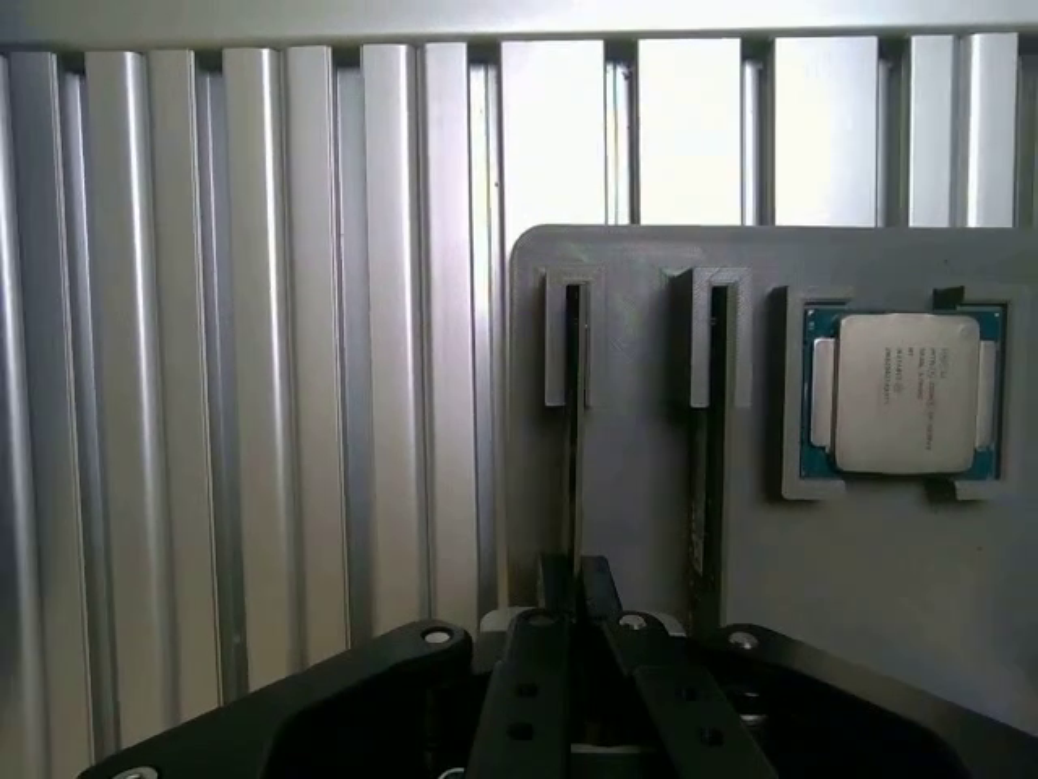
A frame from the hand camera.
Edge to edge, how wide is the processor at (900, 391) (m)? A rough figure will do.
0.05 metres
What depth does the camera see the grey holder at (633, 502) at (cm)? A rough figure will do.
18 centimetres
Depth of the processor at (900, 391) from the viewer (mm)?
167 millimetres
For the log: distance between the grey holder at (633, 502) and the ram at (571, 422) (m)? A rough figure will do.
0.03 metres
